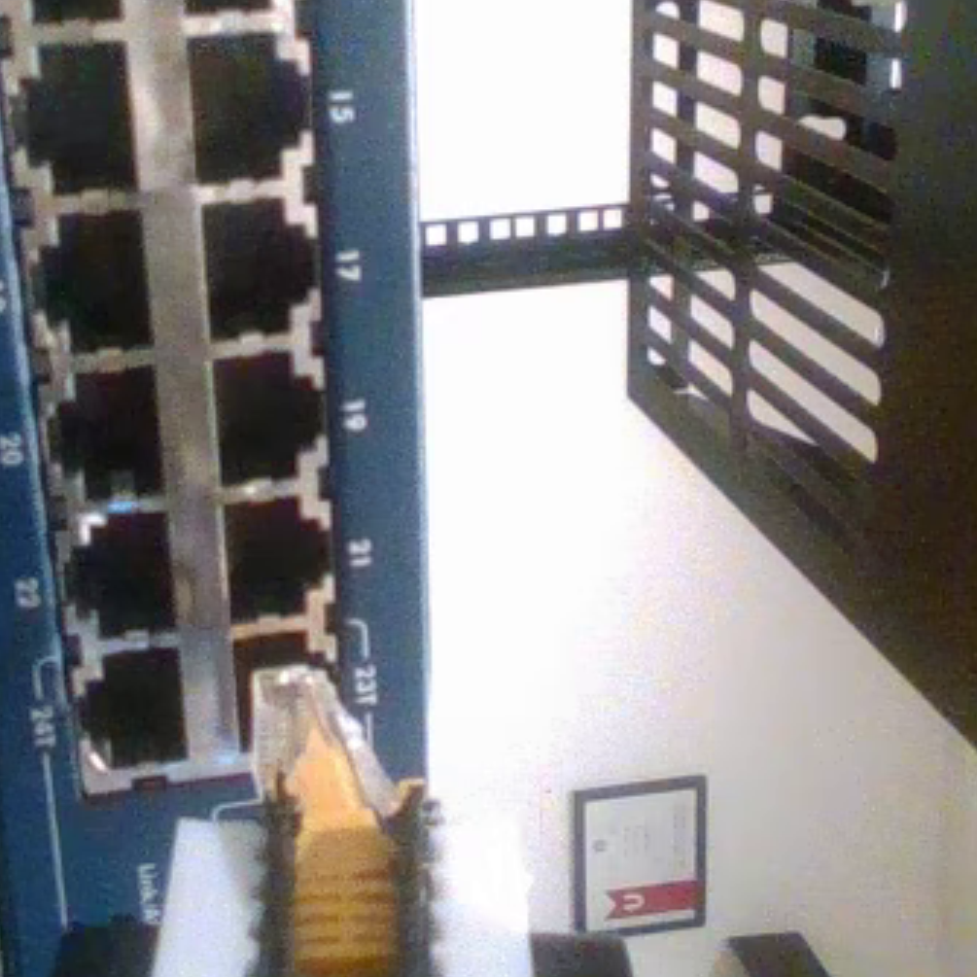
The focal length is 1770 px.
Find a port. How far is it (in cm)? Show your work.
Location: (261, 258)
Edge pixels: (257, 201), (266, 332)
Span in the image = sqrt((266 - 257)^2 + (332 - 201)^2) = 131 px
Physical span ≈ 1.2 cm
Distance from the camera = focal length * physical span / span in the image = 1770 * 1.2 / 131 = 16.2 cm
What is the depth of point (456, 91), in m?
1.327
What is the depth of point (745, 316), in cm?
53.2
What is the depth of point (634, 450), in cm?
426.4
